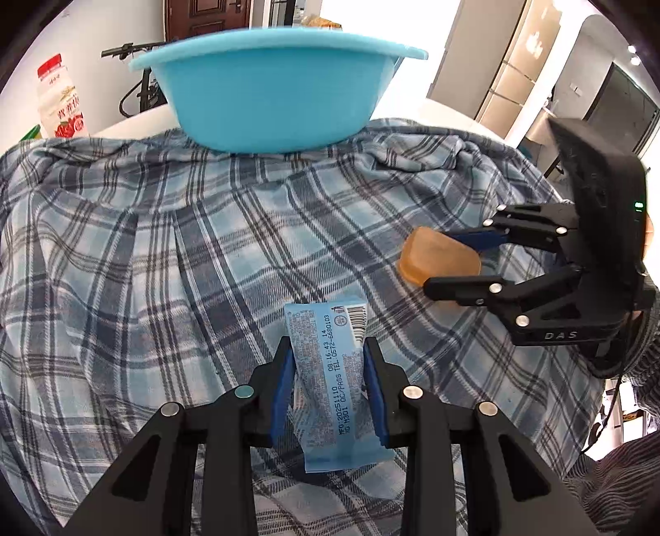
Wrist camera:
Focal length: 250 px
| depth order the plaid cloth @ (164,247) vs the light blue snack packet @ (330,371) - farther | plaid cloth |
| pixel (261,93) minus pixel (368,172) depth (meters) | -0.07 |
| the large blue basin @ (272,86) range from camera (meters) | 0.13 |
